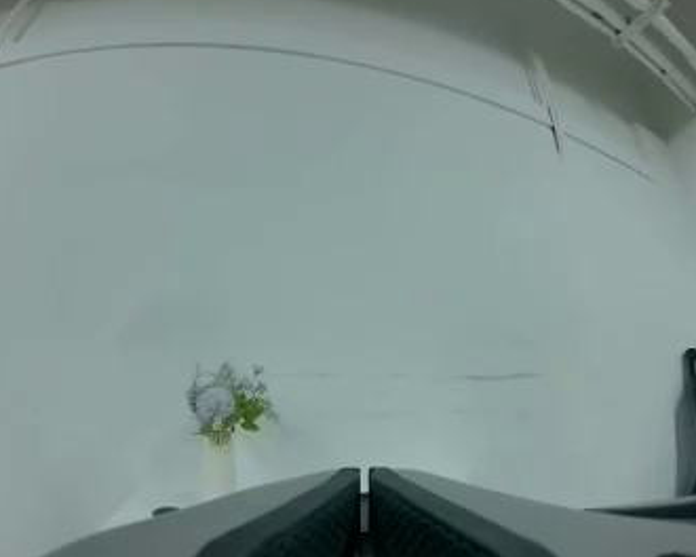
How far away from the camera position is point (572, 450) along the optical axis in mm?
829

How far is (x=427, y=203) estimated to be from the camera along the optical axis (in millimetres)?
927

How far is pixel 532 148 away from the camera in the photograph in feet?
3.662

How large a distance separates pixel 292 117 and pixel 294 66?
0.225 meters

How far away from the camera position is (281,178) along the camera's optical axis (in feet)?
2.782

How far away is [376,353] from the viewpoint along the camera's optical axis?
779 millimetres

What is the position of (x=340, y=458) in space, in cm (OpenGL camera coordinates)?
(-2.1, -43.4, -69.2)

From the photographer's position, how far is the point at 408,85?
3.433ft

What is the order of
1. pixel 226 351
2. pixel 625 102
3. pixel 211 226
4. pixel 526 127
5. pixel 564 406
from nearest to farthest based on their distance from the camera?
pixel 226 351 → pixel 211 226 → pixel 564 406 → pixel 526 127 → pixel 625 102

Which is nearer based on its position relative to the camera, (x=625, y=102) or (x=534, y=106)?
(x=534, y=106)

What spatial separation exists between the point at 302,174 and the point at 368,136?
248mm

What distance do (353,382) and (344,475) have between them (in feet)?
2.236

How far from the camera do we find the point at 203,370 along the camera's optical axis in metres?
0.683

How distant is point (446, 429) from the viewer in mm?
764

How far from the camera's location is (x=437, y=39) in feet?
3.859

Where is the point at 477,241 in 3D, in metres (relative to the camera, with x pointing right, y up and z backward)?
(0.394, 0.119, -0.934)

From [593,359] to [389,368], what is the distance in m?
0.793

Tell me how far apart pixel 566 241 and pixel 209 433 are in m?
1.246

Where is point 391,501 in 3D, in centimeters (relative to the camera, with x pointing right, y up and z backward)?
(1.3, -6.8, -8.3)

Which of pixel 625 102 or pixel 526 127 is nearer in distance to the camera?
pixel 526 127

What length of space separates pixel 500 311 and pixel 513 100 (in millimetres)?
920

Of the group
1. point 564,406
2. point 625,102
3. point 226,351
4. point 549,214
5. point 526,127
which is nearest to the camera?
point 226,351
